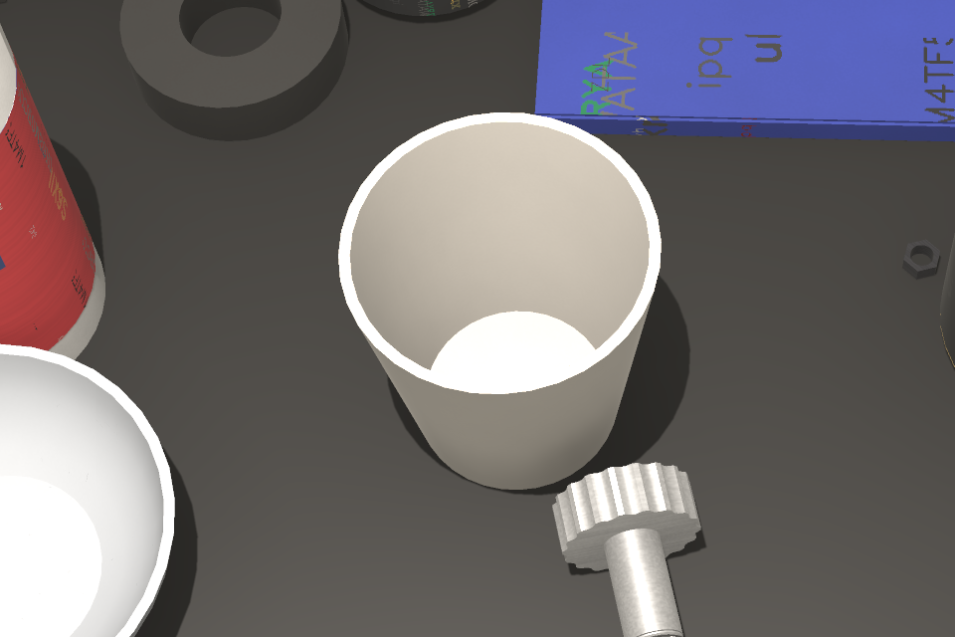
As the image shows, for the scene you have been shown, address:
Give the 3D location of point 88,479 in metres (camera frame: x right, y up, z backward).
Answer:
(-0.111, -0.046, -0.686)

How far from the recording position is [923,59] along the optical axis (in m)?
0.731

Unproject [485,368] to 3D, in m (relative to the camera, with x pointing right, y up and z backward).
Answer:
(0.002, -0.015, -0.698)

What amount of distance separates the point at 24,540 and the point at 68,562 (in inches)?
0.59

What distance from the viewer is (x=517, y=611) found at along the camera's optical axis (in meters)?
0.667

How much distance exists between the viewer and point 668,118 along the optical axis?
28.68 inches

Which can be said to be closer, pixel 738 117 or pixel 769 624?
pixel 769 624

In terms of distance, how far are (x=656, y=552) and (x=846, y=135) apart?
15.8 centimetres

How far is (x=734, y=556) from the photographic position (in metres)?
0.670

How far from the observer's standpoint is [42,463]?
69.1 cm

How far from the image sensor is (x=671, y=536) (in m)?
0.656

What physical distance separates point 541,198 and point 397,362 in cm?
8.0

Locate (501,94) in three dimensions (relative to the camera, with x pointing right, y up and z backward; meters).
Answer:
(0.008, 0.070, -0.747)

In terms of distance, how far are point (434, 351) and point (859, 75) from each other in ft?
0.513

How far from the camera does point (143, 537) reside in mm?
668

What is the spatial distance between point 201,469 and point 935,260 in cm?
22.2

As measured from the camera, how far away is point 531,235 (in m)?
0.676

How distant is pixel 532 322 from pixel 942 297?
11.8 cm

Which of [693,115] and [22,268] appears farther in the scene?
[693,115]

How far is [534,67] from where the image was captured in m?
0.751

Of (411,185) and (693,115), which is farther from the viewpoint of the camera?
(693,115)
